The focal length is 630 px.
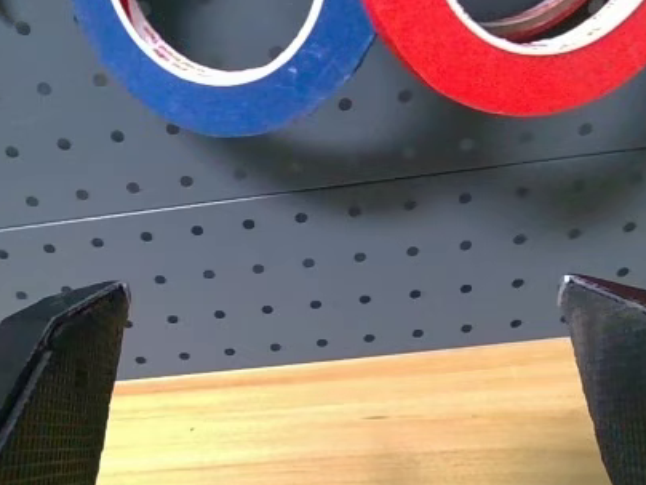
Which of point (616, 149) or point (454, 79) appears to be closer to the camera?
point (454, 79)

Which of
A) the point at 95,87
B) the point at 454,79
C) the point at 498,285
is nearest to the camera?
the point at 454,79

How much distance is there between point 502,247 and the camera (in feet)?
0.97

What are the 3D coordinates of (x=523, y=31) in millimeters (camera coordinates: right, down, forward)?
(71, -75, 231)

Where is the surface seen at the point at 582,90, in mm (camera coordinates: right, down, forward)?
(80, -47, 200)

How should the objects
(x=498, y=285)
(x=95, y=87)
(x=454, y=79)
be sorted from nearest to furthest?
(x=454, y=79)
(x=95, y=87)
(x=498, y=285)

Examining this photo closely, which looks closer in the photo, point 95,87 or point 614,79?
point 614,79

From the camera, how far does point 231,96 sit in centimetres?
21.2

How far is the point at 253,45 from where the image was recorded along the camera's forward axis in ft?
0.78

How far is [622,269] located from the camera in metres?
0.30

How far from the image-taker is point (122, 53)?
216mm

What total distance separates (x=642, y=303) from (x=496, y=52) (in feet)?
0.40

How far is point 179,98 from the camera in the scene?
0.22 metres

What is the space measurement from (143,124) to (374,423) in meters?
0.17

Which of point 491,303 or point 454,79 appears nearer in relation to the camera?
point 454,79

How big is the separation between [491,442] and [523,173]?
11.6cm

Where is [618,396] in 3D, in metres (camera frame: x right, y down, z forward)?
(0.040, 0.021, 0.087)

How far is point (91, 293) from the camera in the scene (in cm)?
8.5

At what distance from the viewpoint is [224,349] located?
32.3 cm

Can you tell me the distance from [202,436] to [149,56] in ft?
0.57

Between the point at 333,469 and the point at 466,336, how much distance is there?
0.326 ft

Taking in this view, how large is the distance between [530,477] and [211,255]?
6.56 inches

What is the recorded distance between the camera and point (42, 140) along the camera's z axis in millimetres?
265
